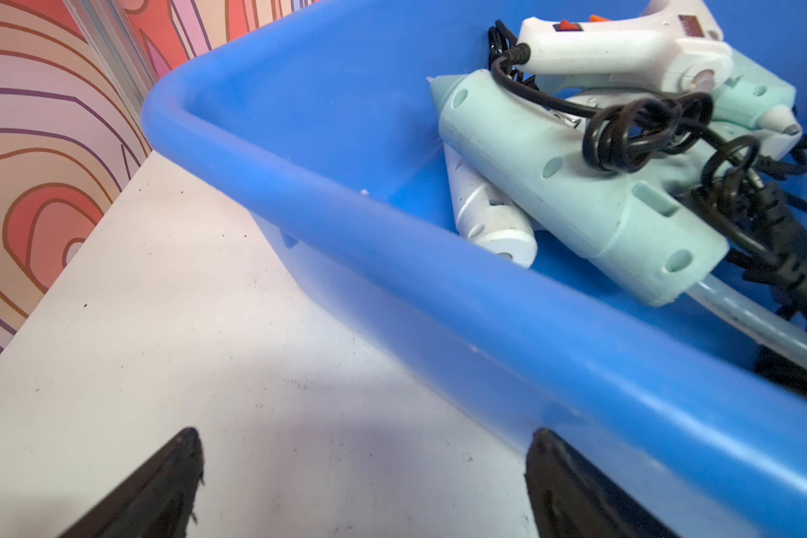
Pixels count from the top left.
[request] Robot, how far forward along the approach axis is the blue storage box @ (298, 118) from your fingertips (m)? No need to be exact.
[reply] around 0.14 m
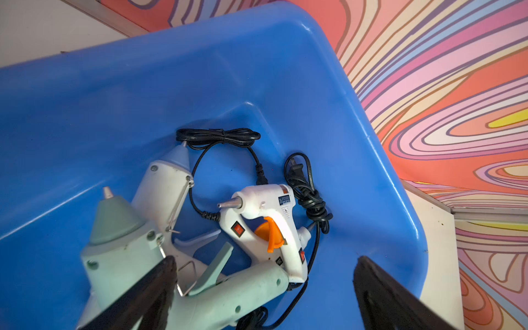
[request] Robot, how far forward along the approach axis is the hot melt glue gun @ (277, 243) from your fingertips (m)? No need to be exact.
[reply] around 0.08 m
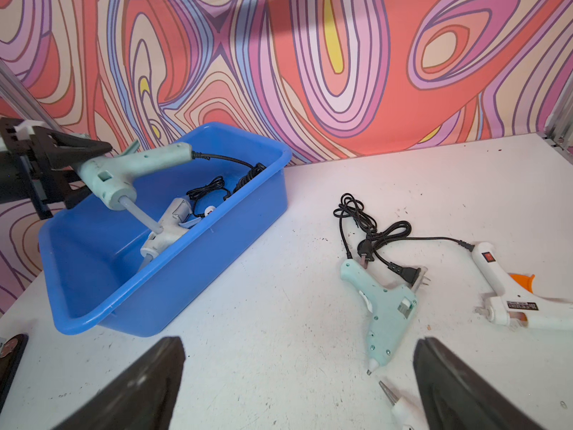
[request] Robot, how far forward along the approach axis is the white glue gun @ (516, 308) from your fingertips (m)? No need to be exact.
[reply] around 0.15 m
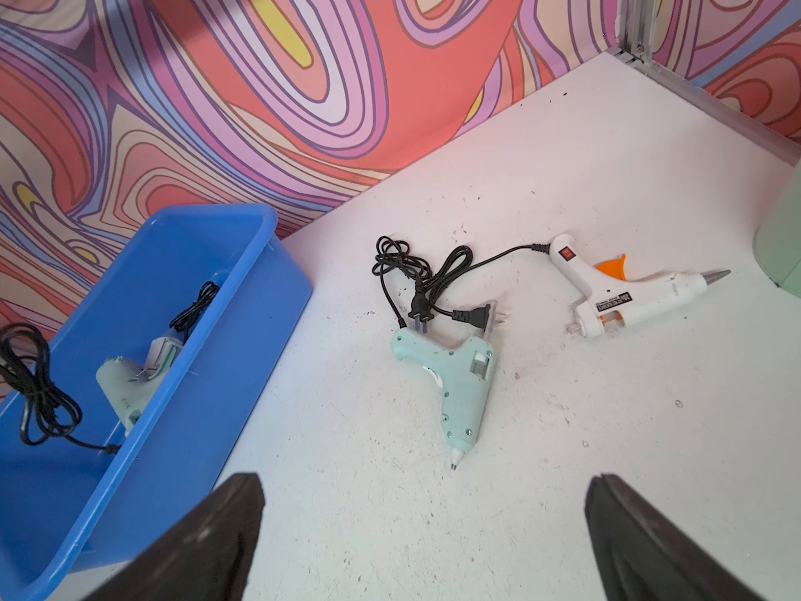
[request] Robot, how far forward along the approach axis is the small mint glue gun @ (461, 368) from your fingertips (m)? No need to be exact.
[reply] around 0.21 m
